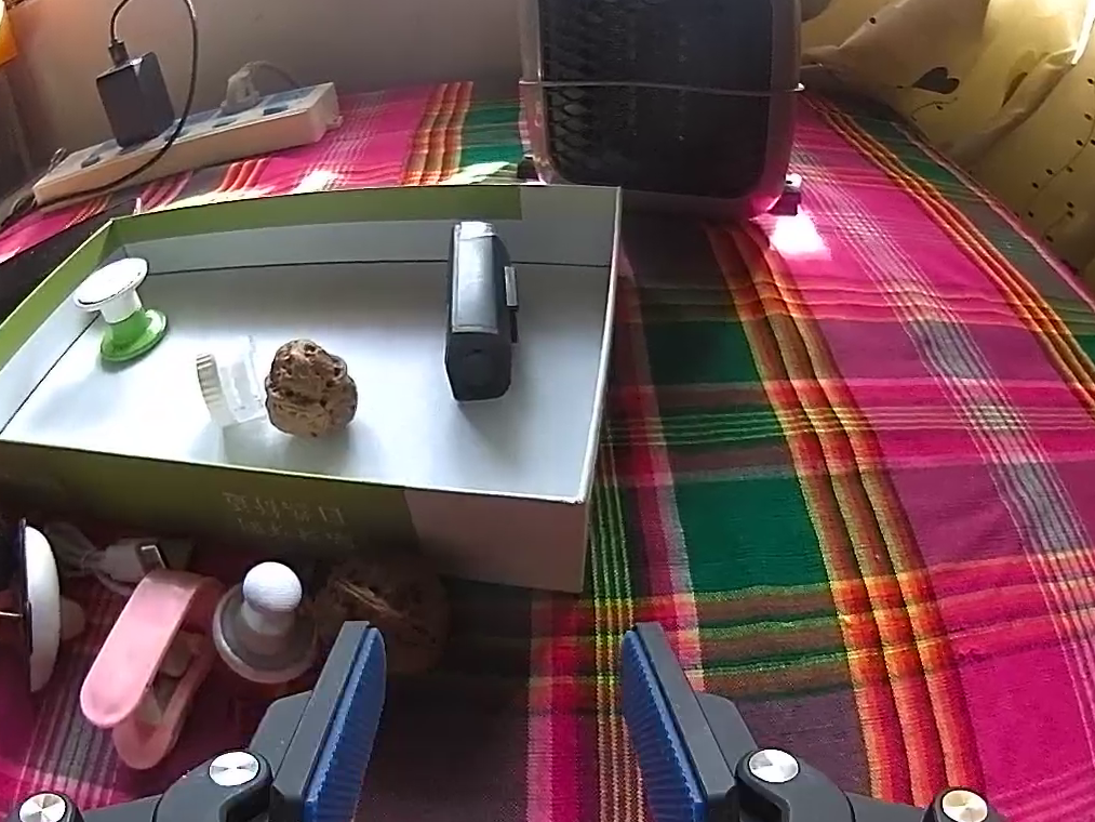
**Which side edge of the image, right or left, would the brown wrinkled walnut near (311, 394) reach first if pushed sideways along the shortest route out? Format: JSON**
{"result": "left"}

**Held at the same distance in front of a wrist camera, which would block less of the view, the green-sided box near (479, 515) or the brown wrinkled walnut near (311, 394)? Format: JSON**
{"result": "the brown wrinkled walnut"}

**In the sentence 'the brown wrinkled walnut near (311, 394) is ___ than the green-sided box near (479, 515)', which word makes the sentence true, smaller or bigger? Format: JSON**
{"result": "smaller"}

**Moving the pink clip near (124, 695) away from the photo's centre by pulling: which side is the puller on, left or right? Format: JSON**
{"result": "left"}

